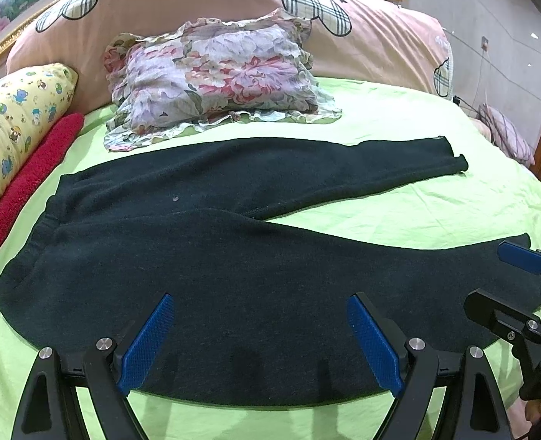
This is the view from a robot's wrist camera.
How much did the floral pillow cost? Can't tell from the photo
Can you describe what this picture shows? A dark garment is spread out on a light green sheet on a bed, with pillows behind it and black gripper arms with blue pads in the foreground.
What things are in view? Dark garment, green sheet, pillows, gripper arms
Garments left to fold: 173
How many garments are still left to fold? There are 173 garments left to fold.
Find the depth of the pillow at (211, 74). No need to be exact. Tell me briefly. Roughly 39 centimeters.
